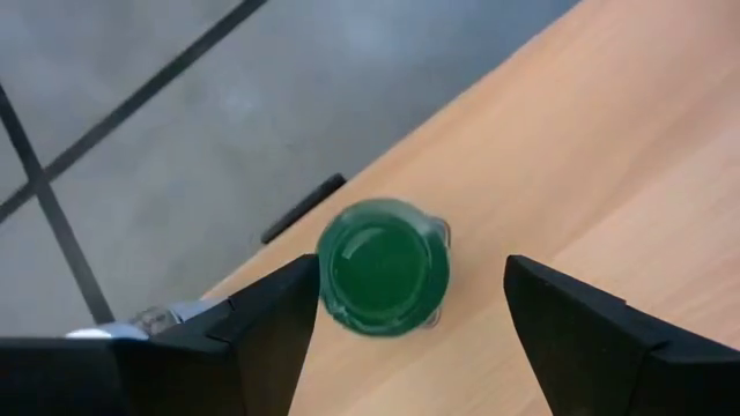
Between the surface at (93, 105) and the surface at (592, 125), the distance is 1.78 m.
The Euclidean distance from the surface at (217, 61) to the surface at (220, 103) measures 0.17 m.
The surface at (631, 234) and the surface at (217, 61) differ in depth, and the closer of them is the surface at (631, 234).
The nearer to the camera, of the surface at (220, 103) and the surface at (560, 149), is the surface at (560, 149).
